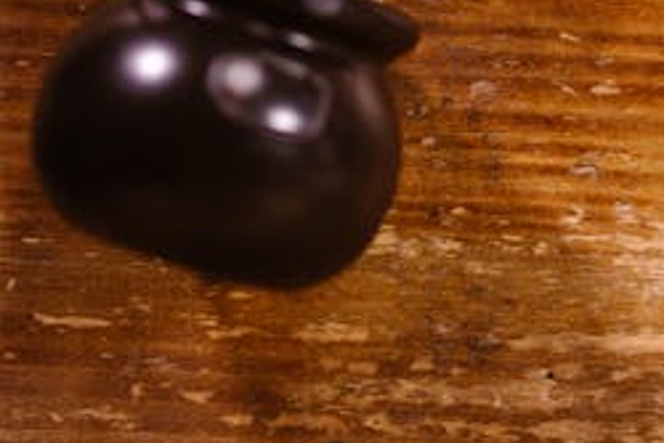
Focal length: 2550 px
In three-dimensional space, how far apart are the black pot near (224, 110) and the point at (625, 433)? (in mm)
=> 115 millimetres
What is the distance between the point at (147, 356) and the point at (139, 136), measured point to point? (in mm)
=> 77 millimetres
Let me know whether the black pot near (224, 110) is farther from the camera than 200 millimetres.
=> yes
Give me the range from the camera to the point at (537, 428). (in mm)
=> 508 millimetres
distance camera the point at (625, 433)
(in mm)
=> 509 millimetres
